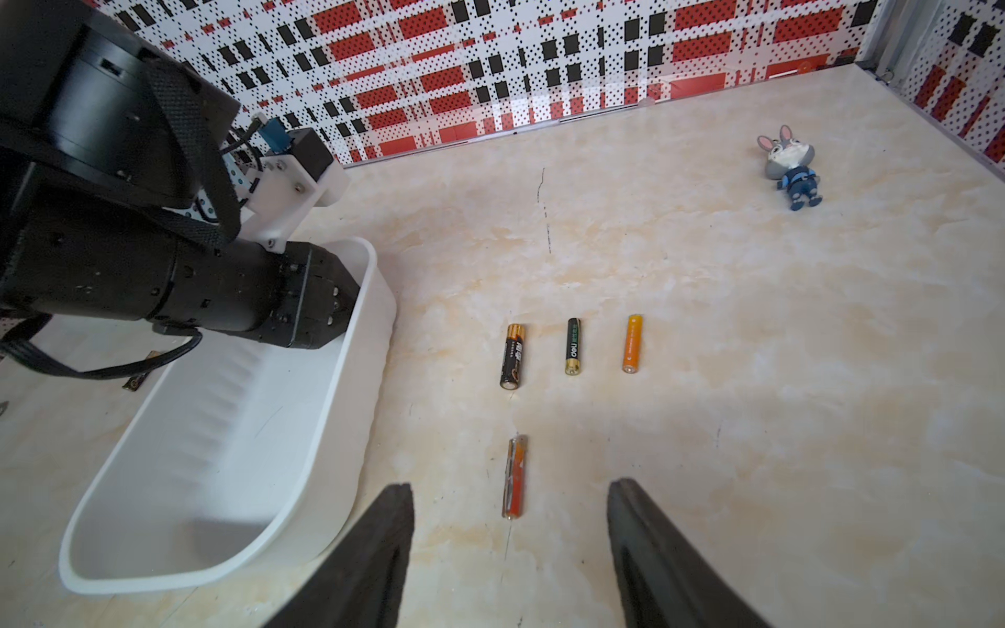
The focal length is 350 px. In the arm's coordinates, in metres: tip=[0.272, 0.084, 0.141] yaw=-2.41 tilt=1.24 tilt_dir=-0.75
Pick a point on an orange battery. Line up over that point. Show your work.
Orange battery: pixel (633, 338)
Where the gripper would land: (568, 590)
Gap right in the picture ≈ 0.066 m
Gap up in the picture ≈ 0.137 m
Picture right, in the arm's axes = (cos(yaw), sin(yaw)) = (cos(-2.41), sin(-2.41)) = (-0.744, -0.668)
Picture up, in the arm's axes = (-sin(yaw), cos(yaw)) = (0.668, -0.744)
Move = gap right · picture right + gap up · picture up = 0.066 · (-0.744, -0.668) + 0.137 · (0.668, -0.744) = (0.042, -0.146) m
Target = tip + move = (0.272, 0.084) + (0.042, -0.146) = (0.314, -0.062) m
Distance to move = √(0.042² + (-0.146)²) = 0.152 m
Lined up before moving (within 0.02 m)? 0.152 ≥ 0.02, so no
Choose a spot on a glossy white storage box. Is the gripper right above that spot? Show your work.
Glossy white storage box: pixel (221, 489)
Where the gripper would land: (568, 590)
Gap right in the picture ≈ -0.264 m
Gap up in the picture ≈ 0.064 m
Picture right, in the arm's axes = (cos(yaw), sin(yaw)) = (cos(-2.41), sin(-2.41)) = (-0.744, -0.668)
Picture up, in the arm's axes = (-sin(yaw), cos(yaw)) = (0.668, -0.744)
Move = gap right · picture right + gap up · picture up = -0.264 · (-0.744, -0.668) + 0.064 · (0.668, -0.744) = (0.239, 0.129) m
Target = tip + move = (0.272, 0.084) + (0.239, 0.129) = (0.511, 0.213) m
Distance to move = √(0.239² + 0.129²) = 0.272 m
Lined up (within 0.02 m)? 0.272 ≥ 0.02, so no
